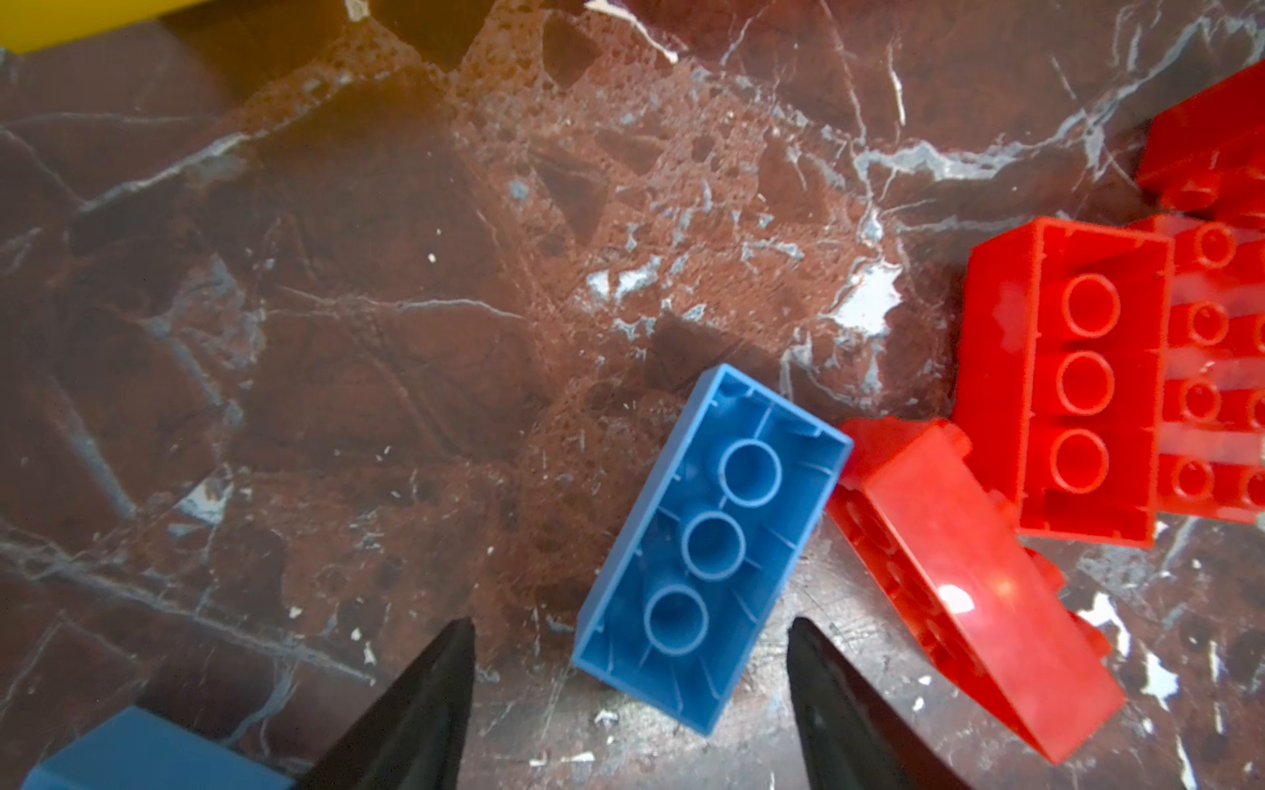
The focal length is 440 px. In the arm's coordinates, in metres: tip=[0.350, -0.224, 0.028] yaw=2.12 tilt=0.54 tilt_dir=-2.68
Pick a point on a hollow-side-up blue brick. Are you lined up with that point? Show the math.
Hollow-side-up blue brick: at (713, 548)
Where the gripper would land: (630, 642)
Offset right in the picture ≈ 0.017 m
Offset up in the picture ≈ 0.020 m
Picture right, in the arm's axes = (cos(yaw), sin(yaw)) = (cos(2.12), sin(2.12)) = (-0.522, 0.853)
Picture up, in the arm's axes = (-sin(yaw), cos(yaw)) = (-0.853, -0.522)
Move = offset right · picture right + offset up · picture up = 0.017 · (-0.522, 0.853) + 0.020 · (-0.853, -0.522) = (-0.026, 0.004) m
Target = tip + move = (0.350, -0.224) + (-0.026, 0.004) = (0.324, -0.220) m
Distance to move = √((-0.026)² + 0.004²) = 0.026 m
Lined up (within 0.02 m)? 0.026 ≥ 0.02, so no
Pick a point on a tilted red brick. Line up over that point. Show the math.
Tilted red brick: at (959, 582)
Where the gripper would land: (630, 642)
Offset right in the picture ≈ 0.062 m
Offset up in the picture ≈ 0.016 m
Picture right, in the arm's axes = (cos(yaw), sin(yaw)) = (cos(2.12), sin(2.12)) = (-0.522, 0.853)
Picture up, in the arm's axes = (-sin(yaw), cos(yaw)) = (-0.853, -0.522)
Move = offset right · picture right + offset up · picture up = 0.062 · (-0.522, 0.853) + 0.016 · (-0.853, -0.522) = (-0.046, 0.045) m
Target = tip + move = (0.350, -0.224) + (-0.046, 0.045) = (0.304, -0.179) m
Distance to move = √((-0.046)² + 0.045²) = 0.064 m
Lined up before the move (within 0.02 m)? 0.064 ≥ 0.02, so no
